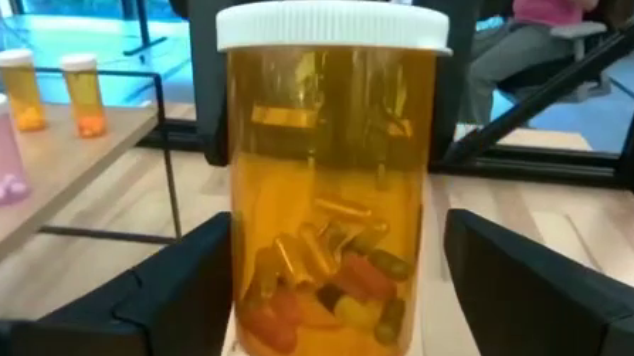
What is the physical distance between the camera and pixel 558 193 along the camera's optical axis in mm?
589

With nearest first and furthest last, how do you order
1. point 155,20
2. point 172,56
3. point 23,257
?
point 23,257, point 172,56, point 155,20

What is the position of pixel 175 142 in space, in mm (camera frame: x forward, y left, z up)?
(666, 209, 52)

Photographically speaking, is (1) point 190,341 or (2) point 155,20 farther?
(2) point 155,20

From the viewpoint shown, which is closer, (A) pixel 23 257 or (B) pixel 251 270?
(B) pixel 251 270

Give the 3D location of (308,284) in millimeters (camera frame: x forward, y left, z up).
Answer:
(86, 2, -20)

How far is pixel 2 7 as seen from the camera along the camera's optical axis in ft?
12.628

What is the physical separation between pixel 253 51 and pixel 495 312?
0.065 m

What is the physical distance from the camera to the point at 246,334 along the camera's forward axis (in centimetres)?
9.4

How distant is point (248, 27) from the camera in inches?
3.16

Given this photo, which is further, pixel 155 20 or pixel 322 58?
pixel 155 20

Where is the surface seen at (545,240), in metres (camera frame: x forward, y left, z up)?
(0.503, -0.244, -0.066)

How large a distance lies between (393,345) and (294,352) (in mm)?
20

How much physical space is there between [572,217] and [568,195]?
0.180 feet

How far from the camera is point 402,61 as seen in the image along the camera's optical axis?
3.18 inches

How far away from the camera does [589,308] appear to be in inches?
2.51

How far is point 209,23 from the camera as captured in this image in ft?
0.367

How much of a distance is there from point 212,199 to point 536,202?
39.5cm

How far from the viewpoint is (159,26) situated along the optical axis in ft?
13.819

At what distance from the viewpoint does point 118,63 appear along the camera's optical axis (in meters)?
3.535

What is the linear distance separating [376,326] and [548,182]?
0.598 m

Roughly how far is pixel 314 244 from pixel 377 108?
0.089ft

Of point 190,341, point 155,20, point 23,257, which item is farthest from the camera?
point 155,20
